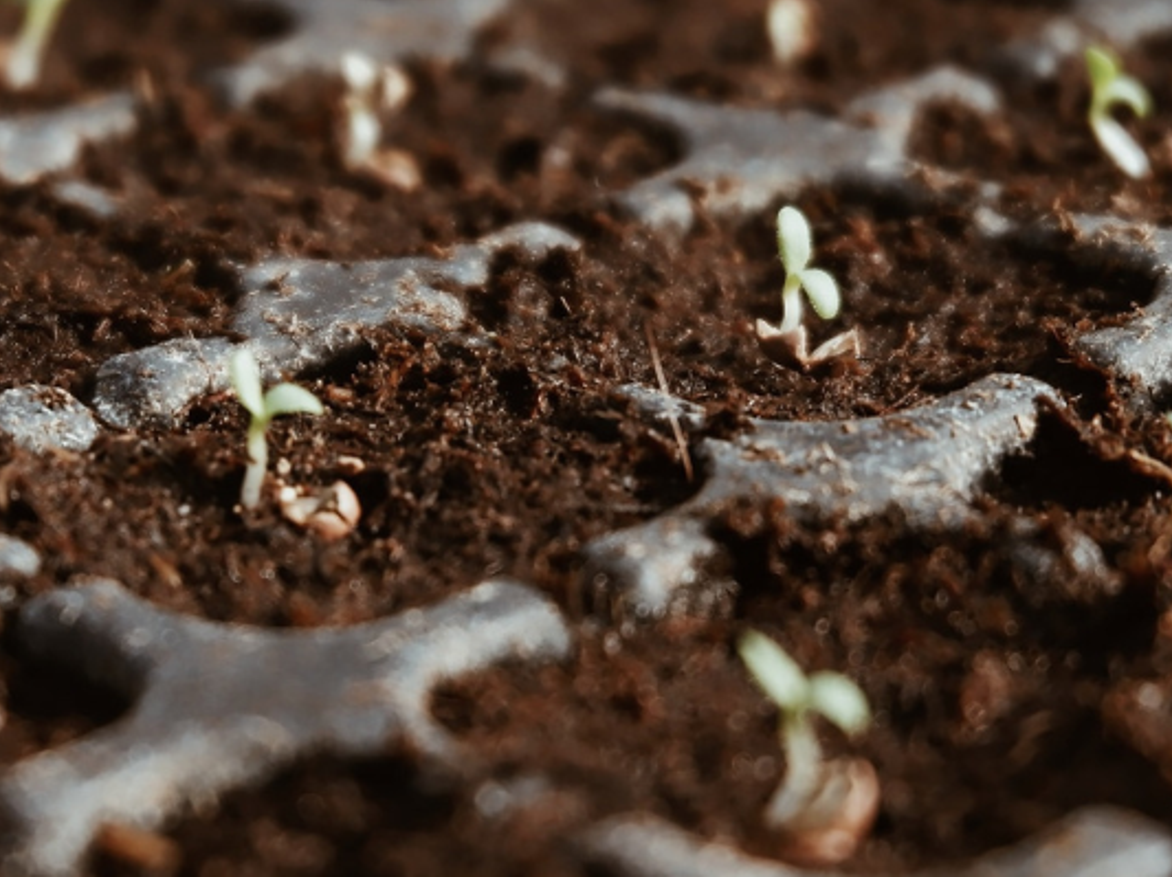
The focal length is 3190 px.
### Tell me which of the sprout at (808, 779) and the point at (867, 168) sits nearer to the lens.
sprout at (808, 779)

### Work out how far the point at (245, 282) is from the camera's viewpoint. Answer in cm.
22.4

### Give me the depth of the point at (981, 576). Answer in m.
0.188

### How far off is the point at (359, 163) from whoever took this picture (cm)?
25.2

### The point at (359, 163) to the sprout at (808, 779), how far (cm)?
9.3

